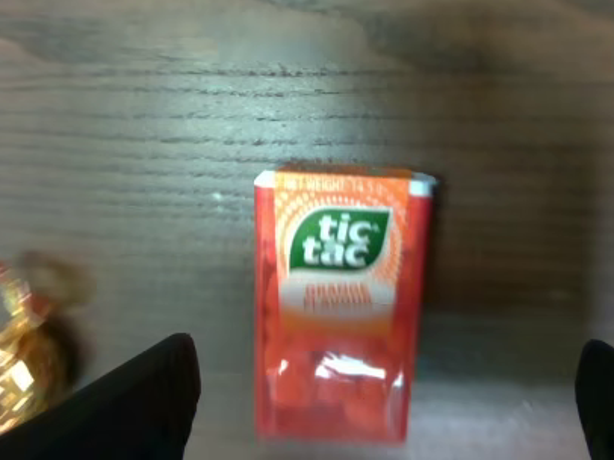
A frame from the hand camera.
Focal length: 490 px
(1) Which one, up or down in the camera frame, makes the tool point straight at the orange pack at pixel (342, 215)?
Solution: up
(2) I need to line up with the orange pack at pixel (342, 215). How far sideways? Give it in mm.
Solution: left: 9 millimeters
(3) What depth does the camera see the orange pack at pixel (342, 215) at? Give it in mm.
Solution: 104 millimeters
